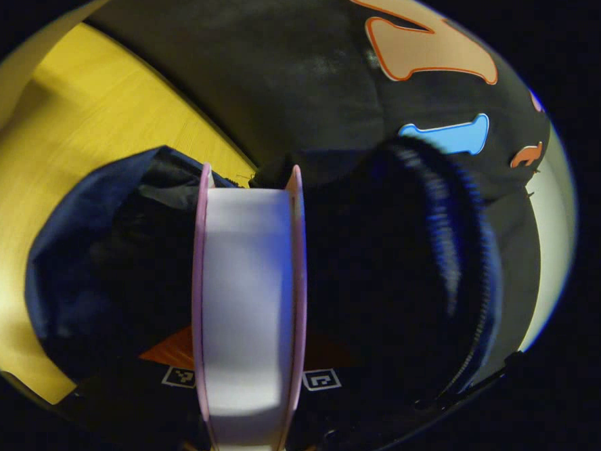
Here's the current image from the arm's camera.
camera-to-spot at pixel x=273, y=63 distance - 22.0 centimetres.
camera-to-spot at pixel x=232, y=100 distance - 27.8 centimetres.
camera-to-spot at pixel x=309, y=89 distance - 26.6 centimetres.
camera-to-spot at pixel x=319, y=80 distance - 25.0 centimetres.
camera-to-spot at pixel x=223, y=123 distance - 32.6 centimetres.
